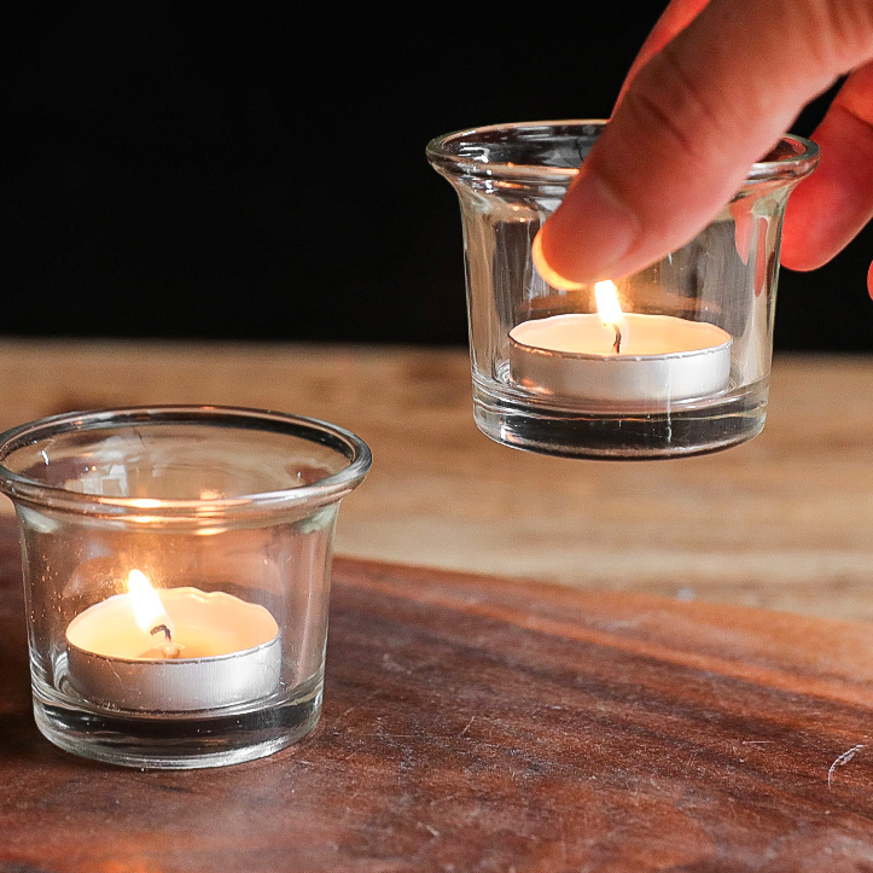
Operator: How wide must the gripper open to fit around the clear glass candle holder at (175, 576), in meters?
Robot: Probably around 0.063 meters.
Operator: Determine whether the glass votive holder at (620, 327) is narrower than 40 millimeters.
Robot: No.
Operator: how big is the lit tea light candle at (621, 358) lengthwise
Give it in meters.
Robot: 0.037 meters or so.
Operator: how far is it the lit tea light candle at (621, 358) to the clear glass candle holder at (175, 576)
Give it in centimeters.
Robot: Looks like 9.2 centimeters.
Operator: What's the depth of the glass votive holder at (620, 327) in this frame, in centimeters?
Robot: The camera is 37.6 centimeters from the glass votive holder at (620, 327).
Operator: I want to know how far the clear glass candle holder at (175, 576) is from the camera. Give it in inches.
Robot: Maybe 15.4 inches.
